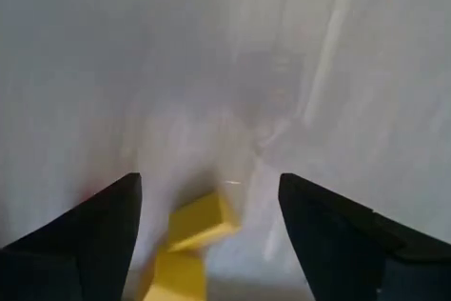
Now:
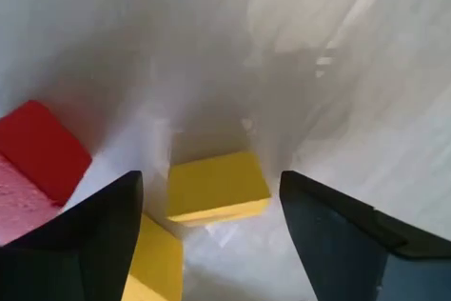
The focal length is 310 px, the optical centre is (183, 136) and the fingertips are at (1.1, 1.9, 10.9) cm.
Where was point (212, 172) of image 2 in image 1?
[197, 213]
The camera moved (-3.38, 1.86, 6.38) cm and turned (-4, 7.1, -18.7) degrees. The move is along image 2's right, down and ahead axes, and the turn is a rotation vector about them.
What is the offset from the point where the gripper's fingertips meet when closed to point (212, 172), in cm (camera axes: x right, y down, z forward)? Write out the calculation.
Same point in image 1: (197, 213)
Lens distortion: small
Without the rotation = (197, 213) rotated by (4, -7.1, 18.7) degrees = (137, 185)
Shift in x = 137 − 212 = -75 px
Pixels from centre = 137 − 183 = -46 px
Depth = (focal length × move right − pixels from centre × move ahead) / shift = (310 × (-3.38) − (-46) × 6.38) / (-75) = (-1047.8 − (-293.48)) / (-75) = -754.32 / (-75) = 10.1 cm
Right of the camera = (x − centre x) × depth / focal length = (212 − 183) × 10.1 / 310 = 0.9 cm
Down from the camera = (y − centre y) × depth / focal length = (172 − 136) × 10.1 / 310 = 1.2 cm
From the fingertips = (right, down, depth) − fingertips = (0.9, 1.2, 10.1) − (1.1, 1.9, 10.9) = (-0.2, -0.7, -0.8) cm
Between the fingers? yes
